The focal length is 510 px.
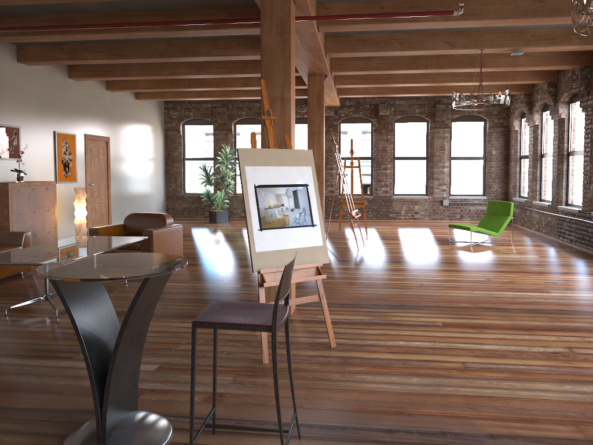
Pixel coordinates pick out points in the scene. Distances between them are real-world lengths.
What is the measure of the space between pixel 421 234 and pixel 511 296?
5487 millimetres

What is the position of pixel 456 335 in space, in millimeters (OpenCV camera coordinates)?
(1348, 1152, 4335)

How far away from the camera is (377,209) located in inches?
548

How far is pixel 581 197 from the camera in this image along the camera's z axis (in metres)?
9.39

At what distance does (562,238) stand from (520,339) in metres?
6.49

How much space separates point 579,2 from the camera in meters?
3.18

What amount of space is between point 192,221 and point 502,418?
1173 centimetres

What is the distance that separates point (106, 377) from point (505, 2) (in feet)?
18.7

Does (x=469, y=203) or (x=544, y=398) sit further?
(x=469, y=203)

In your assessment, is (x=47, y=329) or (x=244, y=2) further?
(x=244, y=2)

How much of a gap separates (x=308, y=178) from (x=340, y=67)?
5338mm

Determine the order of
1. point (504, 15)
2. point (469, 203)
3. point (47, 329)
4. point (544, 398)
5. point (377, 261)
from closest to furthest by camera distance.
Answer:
point (544, 398) < point (47, 329) < point (504, 15) < point (377, 261) < point (469, 203)

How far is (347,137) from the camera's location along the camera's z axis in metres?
14.1

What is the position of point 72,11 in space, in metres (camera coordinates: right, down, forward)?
(-2.83, -2.36, 6.48)

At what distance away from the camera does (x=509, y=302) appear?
17.7ft

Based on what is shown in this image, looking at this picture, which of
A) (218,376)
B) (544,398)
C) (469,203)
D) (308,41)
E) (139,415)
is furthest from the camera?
(469,203)

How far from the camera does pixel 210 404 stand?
120 inches

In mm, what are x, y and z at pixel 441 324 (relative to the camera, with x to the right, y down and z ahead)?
(1308, 1136, 4627)

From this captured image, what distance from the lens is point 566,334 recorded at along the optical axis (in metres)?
4.36

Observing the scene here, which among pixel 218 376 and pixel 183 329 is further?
pixel 183 329

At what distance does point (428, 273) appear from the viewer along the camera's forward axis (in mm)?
6896

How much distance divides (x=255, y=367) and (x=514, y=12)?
4.90 m

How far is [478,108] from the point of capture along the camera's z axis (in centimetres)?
785
